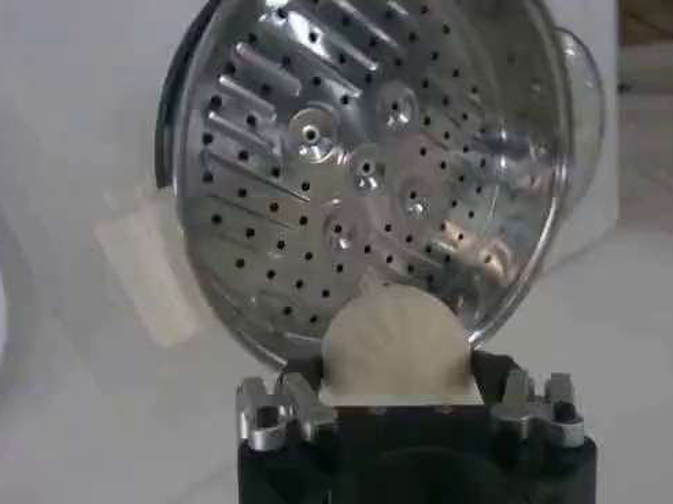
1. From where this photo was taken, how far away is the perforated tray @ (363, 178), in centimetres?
34.7 centimetres
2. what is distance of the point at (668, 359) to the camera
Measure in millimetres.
448 millimetres
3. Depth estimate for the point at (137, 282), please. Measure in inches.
17.1 inches
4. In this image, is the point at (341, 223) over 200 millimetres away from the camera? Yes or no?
yes
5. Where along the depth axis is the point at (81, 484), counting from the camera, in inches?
17.7 inches
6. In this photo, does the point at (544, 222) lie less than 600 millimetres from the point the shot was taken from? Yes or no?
yes
